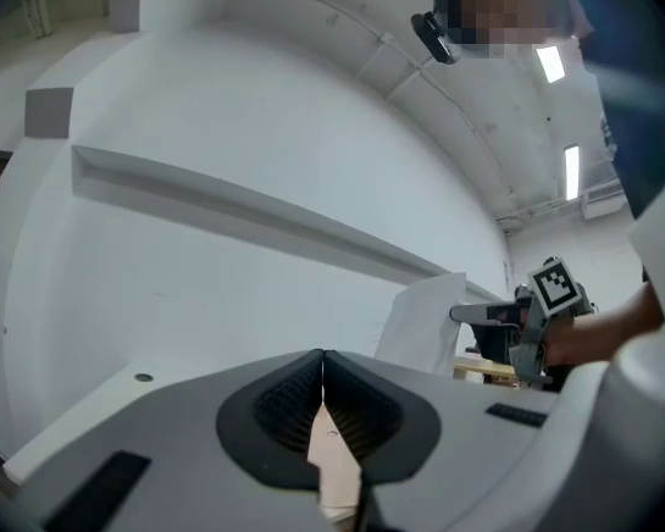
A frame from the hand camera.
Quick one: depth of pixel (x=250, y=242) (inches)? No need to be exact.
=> About 29 in from the camera.
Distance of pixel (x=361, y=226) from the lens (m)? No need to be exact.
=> Around 0.87 m.
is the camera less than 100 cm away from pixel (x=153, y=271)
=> Yes.
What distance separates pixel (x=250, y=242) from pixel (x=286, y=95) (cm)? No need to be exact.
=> 85 cm
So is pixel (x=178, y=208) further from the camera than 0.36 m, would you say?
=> Yes.
